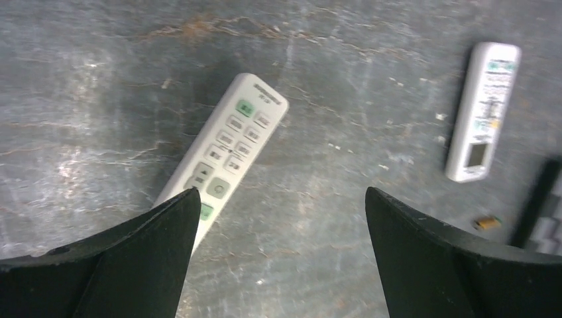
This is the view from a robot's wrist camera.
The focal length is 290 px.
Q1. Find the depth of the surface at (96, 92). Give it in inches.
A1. 6 in.

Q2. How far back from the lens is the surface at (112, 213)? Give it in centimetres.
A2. 18 cm.

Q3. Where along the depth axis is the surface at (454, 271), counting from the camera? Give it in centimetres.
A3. 7 cm.

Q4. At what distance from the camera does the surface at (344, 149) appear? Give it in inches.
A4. 9 in.

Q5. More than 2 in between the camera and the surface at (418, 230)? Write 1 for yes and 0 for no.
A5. 1

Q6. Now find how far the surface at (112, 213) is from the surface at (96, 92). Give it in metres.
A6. 0.07 m.

